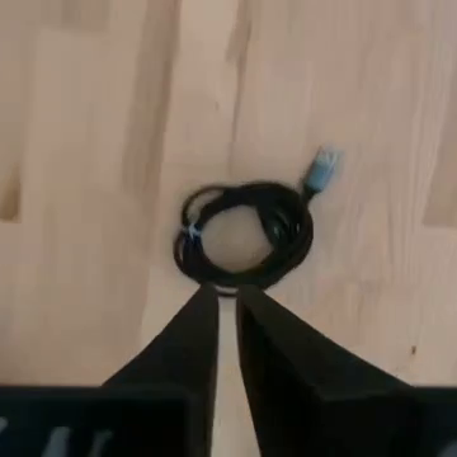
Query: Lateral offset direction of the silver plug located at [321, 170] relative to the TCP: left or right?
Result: right
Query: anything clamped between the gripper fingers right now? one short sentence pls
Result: No, nothing is clamped between the fingers.
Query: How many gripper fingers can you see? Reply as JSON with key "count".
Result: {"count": 2}
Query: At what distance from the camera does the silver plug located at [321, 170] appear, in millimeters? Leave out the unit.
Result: 265
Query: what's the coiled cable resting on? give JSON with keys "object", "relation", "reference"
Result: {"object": "coiled cable", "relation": "on", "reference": "light wooden surface"}
